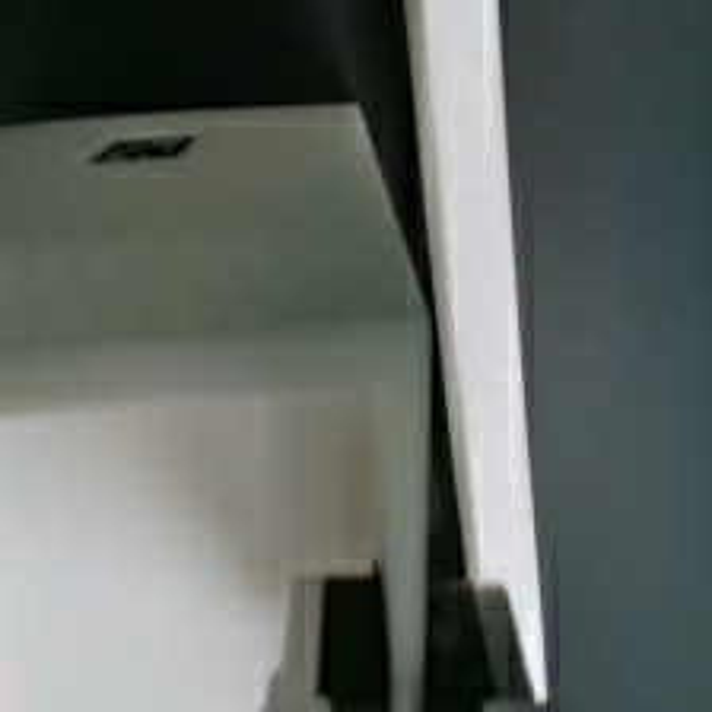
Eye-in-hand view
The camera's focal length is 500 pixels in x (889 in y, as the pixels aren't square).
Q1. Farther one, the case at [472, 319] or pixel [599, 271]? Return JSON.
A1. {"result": "pixel [599, 271]"}

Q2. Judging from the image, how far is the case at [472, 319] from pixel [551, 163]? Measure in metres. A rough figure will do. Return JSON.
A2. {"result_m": 0.05}

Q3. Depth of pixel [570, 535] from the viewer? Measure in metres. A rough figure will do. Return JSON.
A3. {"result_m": 0.21}

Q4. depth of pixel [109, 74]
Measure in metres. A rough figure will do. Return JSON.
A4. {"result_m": 0.16}

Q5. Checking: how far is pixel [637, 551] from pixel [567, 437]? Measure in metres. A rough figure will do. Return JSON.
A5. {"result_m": 0.05}

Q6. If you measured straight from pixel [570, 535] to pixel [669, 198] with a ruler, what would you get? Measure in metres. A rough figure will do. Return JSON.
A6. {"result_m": 0.08}

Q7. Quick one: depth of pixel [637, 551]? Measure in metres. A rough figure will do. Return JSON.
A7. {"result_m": 0.22}

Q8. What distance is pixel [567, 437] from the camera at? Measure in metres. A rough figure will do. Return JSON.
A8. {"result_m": 0.20}

